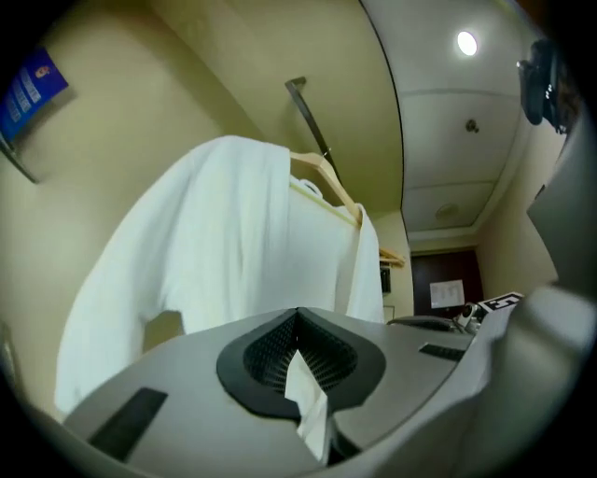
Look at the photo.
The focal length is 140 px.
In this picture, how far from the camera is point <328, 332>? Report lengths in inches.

around 2.6 inches

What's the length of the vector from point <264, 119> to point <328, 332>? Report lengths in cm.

around 69.9 centimeters

